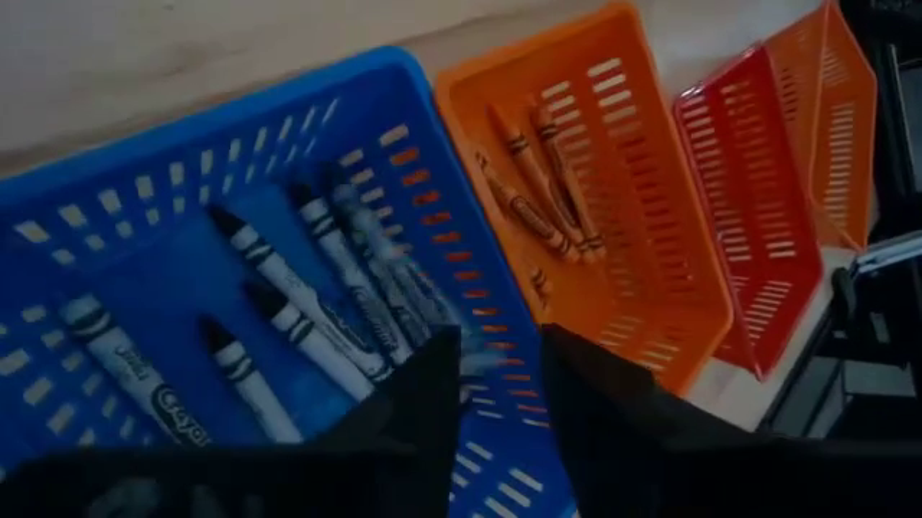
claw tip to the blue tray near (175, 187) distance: 89 millimetres
